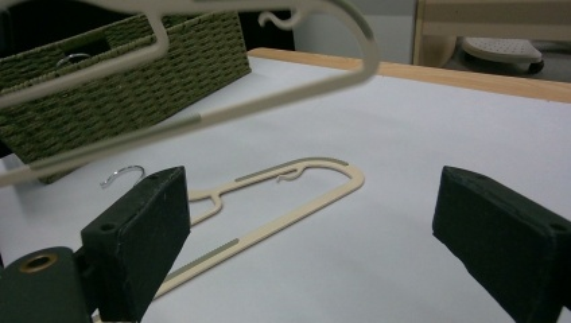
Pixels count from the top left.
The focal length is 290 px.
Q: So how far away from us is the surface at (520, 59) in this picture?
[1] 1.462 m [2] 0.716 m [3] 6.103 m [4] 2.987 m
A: [1]
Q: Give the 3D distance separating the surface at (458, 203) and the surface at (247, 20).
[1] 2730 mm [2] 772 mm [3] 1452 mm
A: [3]
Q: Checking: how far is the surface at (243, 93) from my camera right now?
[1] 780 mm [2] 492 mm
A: [2]
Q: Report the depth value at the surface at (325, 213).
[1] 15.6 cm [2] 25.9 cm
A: [2]
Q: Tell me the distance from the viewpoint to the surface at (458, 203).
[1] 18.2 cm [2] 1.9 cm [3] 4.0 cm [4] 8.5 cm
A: [4]
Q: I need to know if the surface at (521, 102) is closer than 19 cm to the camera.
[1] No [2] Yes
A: [1]
